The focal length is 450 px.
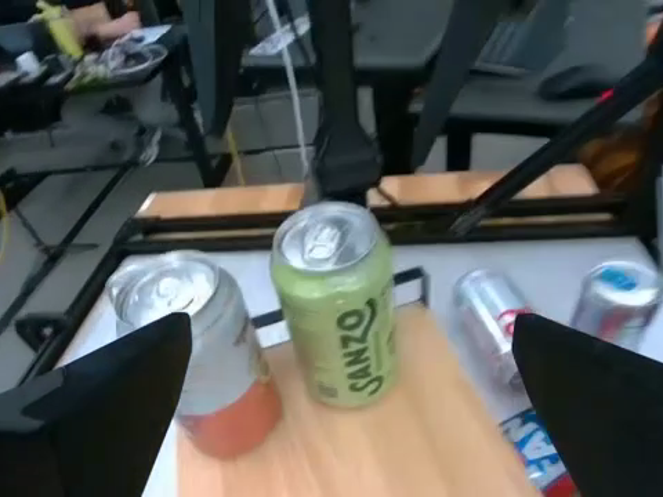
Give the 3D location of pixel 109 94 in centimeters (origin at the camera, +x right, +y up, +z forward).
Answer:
(-129.6, 90.0, 253.6)

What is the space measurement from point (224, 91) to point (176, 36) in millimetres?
2180

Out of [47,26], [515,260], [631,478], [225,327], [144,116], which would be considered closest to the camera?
[631,478]

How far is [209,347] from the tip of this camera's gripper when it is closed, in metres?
0.12

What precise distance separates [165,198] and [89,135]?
296.5cm

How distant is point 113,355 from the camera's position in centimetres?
7.8

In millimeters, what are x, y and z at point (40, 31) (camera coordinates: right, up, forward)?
(-1330, 995, 1961)

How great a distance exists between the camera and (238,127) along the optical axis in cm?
290.0

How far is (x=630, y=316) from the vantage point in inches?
13.92

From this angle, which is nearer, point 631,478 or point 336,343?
point 631,478

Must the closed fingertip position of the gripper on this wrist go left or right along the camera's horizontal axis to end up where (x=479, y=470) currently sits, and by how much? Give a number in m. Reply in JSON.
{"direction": "right", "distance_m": 0.079}

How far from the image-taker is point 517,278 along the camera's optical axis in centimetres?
55.1

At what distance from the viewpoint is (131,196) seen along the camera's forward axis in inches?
98.78

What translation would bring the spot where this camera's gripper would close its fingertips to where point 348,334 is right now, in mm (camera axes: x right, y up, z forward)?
(5, -25, 127)

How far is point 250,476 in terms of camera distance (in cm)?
26.4

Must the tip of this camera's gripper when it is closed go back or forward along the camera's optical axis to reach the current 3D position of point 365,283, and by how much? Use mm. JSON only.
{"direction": "forward", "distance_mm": 113}

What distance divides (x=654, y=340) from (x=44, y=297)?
2198 millimetres

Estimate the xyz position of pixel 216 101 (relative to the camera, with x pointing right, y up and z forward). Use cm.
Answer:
(-4.5, 5.7, 17.1)

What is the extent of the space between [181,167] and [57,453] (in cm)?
282.2

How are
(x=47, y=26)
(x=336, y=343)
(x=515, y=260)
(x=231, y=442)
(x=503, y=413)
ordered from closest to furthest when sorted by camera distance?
1. (x=336, y=343)
2. (x=231, y=442)
3. (x=503, y=413)
4. (x=515, y=260)
5. (x=47, y=26)

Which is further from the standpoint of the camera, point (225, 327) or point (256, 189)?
point (256, 189)

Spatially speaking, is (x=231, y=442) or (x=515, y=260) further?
(x=515, y=260)

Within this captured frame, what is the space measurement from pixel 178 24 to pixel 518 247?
2.22m

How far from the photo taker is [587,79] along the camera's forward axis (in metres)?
0.74

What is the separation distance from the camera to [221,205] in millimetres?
757

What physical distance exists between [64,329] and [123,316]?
444 mm

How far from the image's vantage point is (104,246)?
2182 mm
